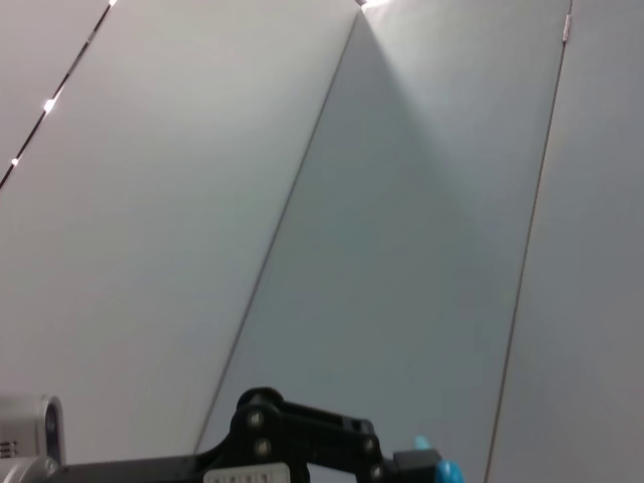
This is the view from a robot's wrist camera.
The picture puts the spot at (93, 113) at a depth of 29.7 in.
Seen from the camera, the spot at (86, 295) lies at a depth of 28.9 in.
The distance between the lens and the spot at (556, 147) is 26.3 in.
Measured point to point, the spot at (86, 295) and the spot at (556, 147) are 22.3 in apart.
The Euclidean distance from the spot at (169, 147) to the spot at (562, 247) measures 20.1 in.
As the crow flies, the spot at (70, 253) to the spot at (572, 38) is 25.4 in.
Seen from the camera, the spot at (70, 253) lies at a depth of 28.6 in.
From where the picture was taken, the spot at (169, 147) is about 32.3 in away.
